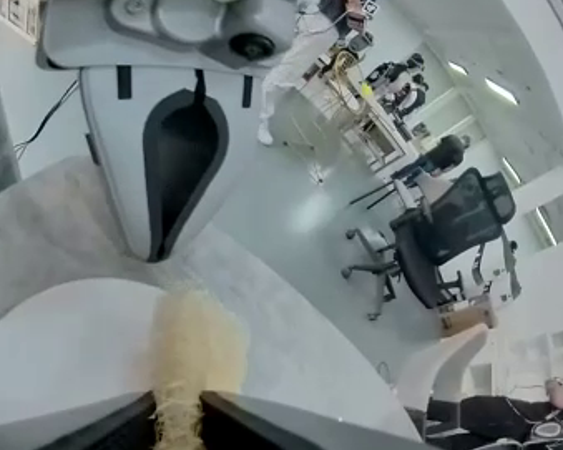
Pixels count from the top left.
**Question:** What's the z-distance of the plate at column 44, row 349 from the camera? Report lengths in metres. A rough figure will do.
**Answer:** approximately 0.07 metres

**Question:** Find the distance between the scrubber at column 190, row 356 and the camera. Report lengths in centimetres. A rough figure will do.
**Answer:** approximately 10 centimetres

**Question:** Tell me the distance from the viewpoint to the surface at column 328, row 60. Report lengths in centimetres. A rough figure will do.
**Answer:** approximately 291 centimetres

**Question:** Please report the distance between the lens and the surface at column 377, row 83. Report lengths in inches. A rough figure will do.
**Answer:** approximately 116 inches

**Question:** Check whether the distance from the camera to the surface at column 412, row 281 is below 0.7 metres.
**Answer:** no

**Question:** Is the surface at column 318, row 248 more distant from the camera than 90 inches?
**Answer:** no

